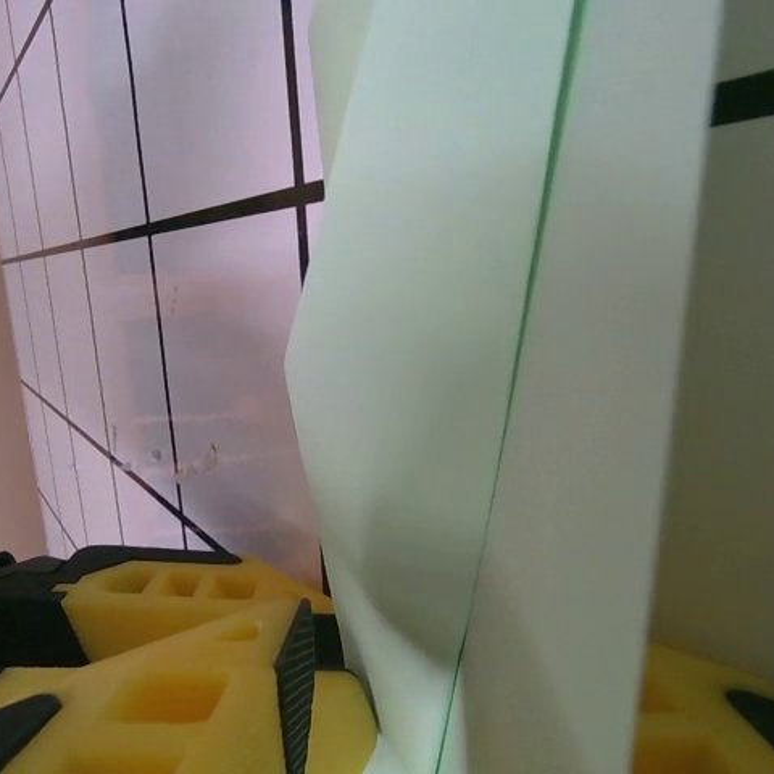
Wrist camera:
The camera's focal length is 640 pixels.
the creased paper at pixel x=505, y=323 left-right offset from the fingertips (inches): 0.5 to the right
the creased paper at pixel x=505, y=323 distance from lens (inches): 2.9
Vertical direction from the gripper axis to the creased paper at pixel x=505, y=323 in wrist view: up
